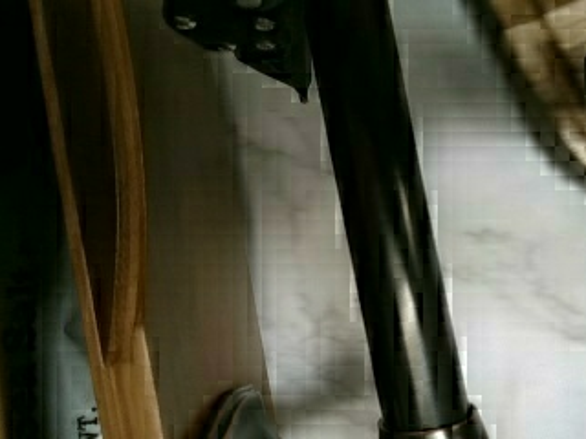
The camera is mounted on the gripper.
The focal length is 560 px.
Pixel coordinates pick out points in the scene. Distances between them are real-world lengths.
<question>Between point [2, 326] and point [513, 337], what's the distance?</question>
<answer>Straight-line distance, point [2, 326] to point [513, 337]: 6.7 inches.</answer>
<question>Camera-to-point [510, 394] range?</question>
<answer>In this image, the depth of point [510, 394] is roughly 8.2 inches.</answer>
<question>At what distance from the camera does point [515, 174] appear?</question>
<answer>The distance from the camera to point [515, 174] comes out to 8.2 inches.</answer>
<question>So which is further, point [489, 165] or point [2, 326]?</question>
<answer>Given point [489, 165] and point [2, 326], the farther one from the lens is point [489, 165].</answer>
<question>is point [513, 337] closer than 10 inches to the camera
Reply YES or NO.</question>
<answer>YES.</answer>
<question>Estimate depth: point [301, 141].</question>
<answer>The estimated depth of point [301, 141] from the camera is 8.7 inches.</answer>
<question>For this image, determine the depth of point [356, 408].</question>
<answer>Point [356, 408] appears at a camera distance of 8.5 inches.</answer>
